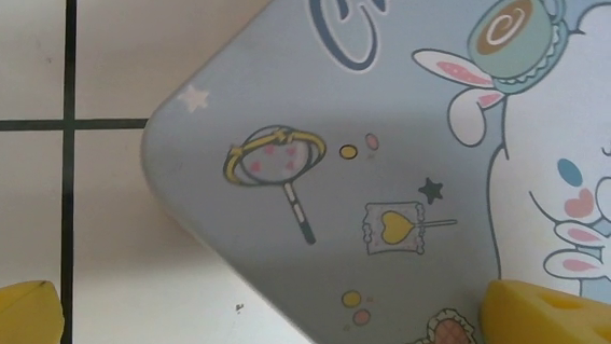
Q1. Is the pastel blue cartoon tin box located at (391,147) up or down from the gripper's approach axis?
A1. Up.

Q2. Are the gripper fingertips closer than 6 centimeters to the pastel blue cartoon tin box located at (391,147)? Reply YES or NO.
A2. YES.

